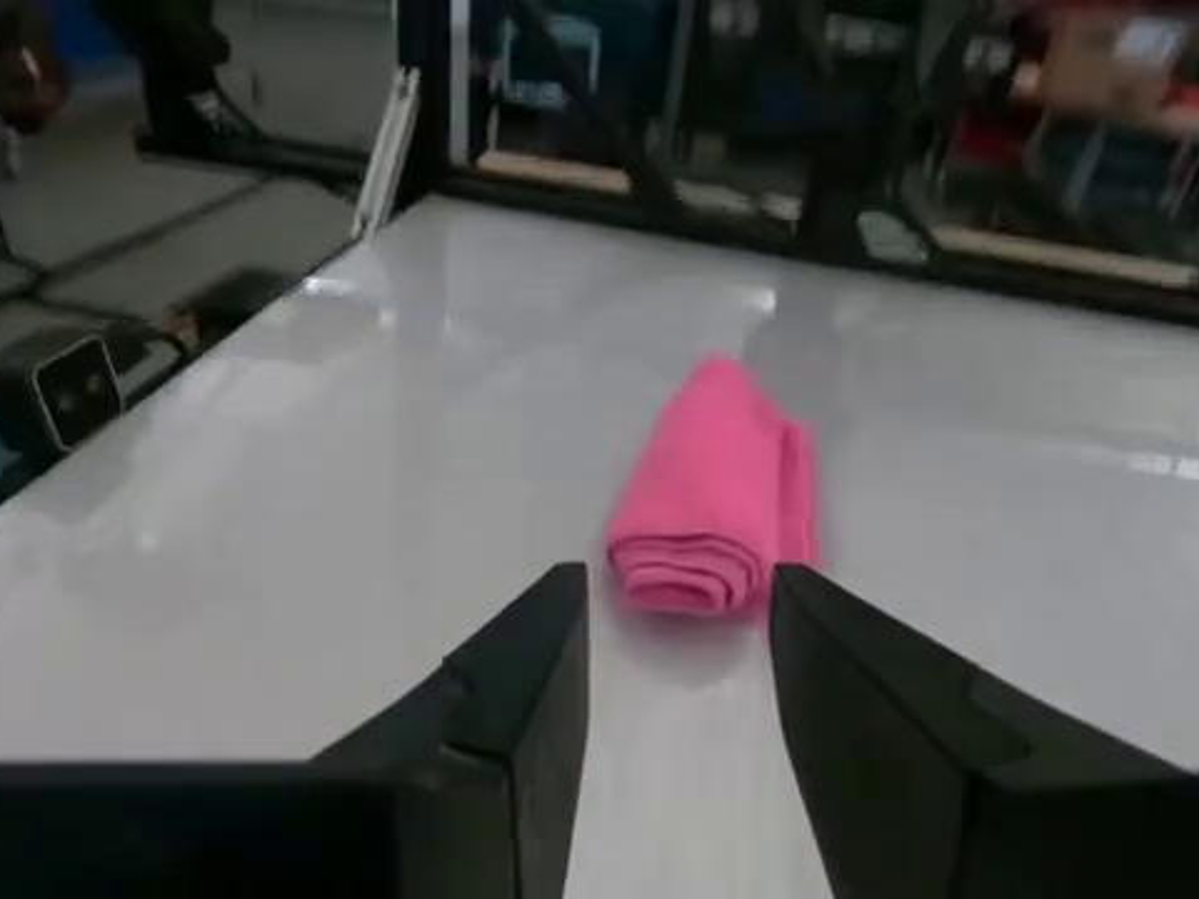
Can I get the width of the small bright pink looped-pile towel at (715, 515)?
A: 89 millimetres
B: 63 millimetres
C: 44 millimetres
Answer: A: 89 millimetres
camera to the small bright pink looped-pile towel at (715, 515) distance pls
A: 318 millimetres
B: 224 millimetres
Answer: A: 318 millimetres
